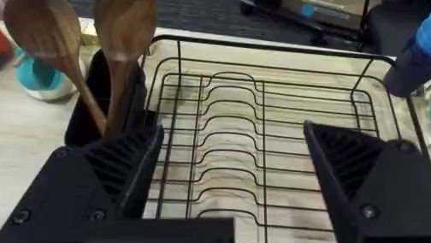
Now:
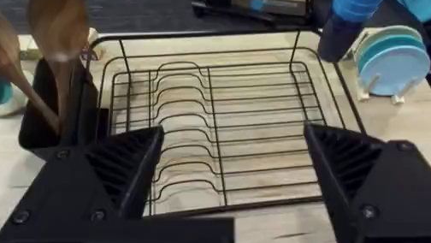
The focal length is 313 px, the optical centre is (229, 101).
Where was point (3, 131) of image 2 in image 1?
[48, 116]
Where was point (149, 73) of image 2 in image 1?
[201, 78]
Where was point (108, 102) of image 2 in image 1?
[155, 104]
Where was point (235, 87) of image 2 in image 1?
[290, 108]
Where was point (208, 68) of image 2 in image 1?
[263, 83]
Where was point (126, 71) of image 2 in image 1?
[178, 72]
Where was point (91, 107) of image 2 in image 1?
[138, 108]
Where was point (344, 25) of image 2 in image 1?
[425, 60]
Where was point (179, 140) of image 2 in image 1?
[225, 161]
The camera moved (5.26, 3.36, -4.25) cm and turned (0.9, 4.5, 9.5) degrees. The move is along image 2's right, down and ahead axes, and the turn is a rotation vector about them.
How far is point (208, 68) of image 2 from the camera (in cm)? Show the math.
Match in image 1: (263, 83)
Lens distortion: small
Without the rotation = (263, 83) rotated by (-0.9, -4.5, -9.5) degrees = (235, 85)
Parallax in x = 235 - 208 = 27 px
Pixels from centre = 235 - 229 = 6 px
Depth = (focal length * move right - pixels from centre * move ahead) / parallax = (313 * 5.26 - 6 * (-4.25)) / 27 = (1646.38 - (-25.5)) / 27 = 1671.88 / 27 = 61.9 cm
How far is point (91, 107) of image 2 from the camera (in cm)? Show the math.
Match in image 1: (138, 108)
Lens distortion: small
Without the rotation = (138, 108) rotated by (-0.9, -4.5, -9.5) degrees = (114, 131)
Parallax in y = 131 - 107 = 24 px
Pixels from centre = 131 - 101 = 30 px
Depth = (focal length * move down - pixels from centre * move ahead) / parallax = (313 * 3.36 - 30 * (-4.25)) / 24 = (1051.68 - (-127.5)) / 24 = 1179.18 / 24 = 49.1 cm
